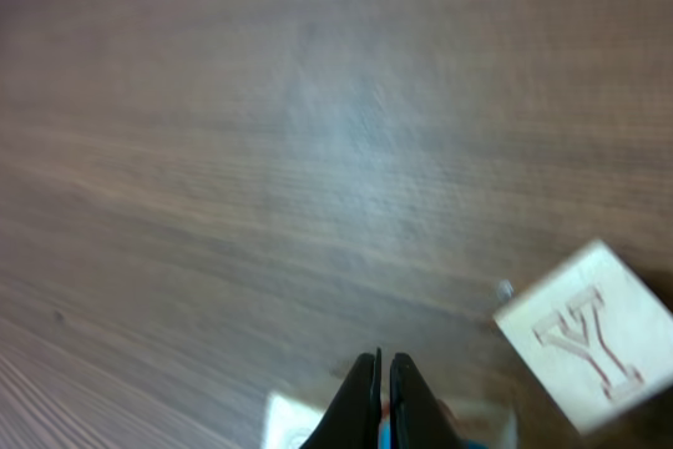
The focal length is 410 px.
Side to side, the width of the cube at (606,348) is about 1.2 in.
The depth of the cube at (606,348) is 3.4 in.
